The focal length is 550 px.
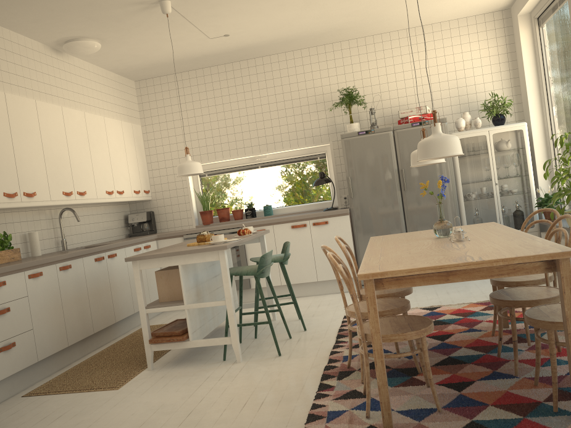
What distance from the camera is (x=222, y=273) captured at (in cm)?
394

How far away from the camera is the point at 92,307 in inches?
195

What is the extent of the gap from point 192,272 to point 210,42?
2.81 meters

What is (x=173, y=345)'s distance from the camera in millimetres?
4048

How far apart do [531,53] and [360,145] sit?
2.06 meters

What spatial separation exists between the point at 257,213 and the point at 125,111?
80.0 inches

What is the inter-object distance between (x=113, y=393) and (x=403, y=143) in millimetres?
3864

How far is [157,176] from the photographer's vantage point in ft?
23.1

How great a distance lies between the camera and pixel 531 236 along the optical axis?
9.34 ft

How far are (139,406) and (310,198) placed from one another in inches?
156

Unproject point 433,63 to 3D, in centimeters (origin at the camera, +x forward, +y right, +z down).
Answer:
(633, 171, -173)

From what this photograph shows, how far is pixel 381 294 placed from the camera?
142 inches

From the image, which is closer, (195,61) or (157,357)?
(157,357)

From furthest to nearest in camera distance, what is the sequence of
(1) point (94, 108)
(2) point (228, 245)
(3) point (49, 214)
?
(1) point (94, 108) → (3) point (49, 214) → (2) point (228, 245)

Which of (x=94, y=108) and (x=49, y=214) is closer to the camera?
(x=49, y=214)

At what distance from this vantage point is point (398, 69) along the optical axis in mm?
6407

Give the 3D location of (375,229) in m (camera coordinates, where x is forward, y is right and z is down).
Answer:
(6.03, 0.99, 0.17)

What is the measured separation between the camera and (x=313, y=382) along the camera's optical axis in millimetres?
3320

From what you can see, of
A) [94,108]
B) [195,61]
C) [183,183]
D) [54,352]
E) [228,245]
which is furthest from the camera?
[183,183]

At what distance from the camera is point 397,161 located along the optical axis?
6.25 metres

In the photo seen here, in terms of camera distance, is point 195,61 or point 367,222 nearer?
point 367,222

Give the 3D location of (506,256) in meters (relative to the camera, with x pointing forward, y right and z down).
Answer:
(2.31, 0.93, 0.18)

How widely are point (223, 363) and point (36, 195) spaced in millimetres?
2244
